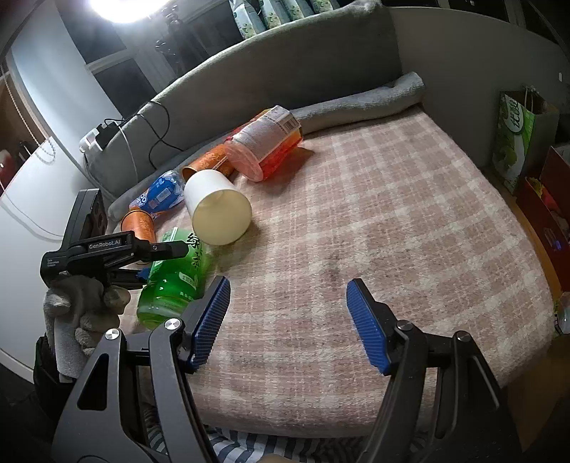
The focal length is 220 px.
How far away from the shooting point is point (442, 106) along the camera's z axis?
323mm

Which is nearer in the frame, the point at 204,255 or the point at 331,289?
the point at 331,289

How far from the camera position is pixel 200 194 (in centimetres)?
23.2

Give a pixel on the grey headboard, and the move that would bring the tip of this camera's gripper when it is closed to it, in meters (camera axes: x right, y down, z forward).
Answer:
(285,53), offset (-0.003, -0.327, 0.159)

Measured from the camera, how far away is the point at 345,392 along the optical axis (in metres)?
0.123

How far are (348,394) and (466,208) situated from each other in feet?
0.648

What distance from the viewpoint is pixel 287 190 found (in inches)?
11.46

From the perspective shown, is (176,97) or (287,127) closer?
(287,127)

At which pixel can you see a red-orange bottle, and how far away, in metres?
(265, 142), 0.274 metres

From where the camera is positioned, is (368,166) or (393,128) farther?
(393,128)

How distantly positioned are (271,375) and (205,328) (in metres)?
0.115

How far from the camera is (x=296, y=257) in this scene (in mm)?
219

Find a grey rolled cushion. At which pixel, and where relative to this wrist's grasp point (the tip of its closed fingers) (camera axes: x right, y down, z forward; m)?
(373, 99), offset (0.137, -0.234, 0.156)

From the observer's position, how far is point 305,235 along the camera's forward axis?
0.232 m

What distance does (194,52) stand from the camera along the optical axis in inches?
32.88

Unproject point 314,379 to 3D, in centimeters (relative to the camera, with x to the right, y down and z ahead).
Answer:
(2.2, 12.0, 13.9)

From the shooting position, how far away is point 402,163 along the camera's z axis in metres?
0.236

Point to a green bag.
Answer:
(516, 135)

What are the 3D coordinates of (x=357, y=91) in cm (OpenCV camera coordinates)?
(13.1, -24.7, 33.6)

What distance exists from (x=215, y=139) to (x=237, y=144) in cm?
17.5

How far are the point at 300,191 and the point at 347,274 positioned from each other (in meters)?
0.134
